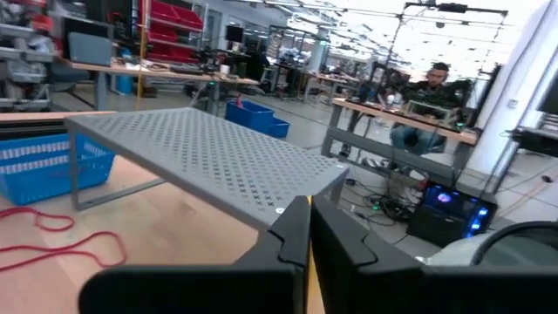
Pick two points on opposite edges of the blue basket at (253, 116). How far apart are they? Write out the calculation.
Actual size ~ 61.7 cm
Edge pixels: (226, 106), (272, 123)
Size in the image = sqrt((272 - 226)**2 + (123 - 106)**2) = 49 px
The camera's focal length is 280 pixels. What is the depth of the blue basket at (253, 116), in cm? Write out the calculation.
Distance = focal length * actual size / size in the image = 280 * 61.7 / 49 = 352.6 cm
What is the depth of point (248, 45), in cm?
460.1
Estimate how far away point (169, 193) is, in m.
0.495
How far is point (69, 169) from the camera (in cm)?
41.2
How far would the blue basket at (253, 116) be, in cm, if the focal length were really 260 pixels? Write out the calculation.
Distance = focal length * actual size / size in the image = 260 * 61.7 / 49 = 327.4 cm
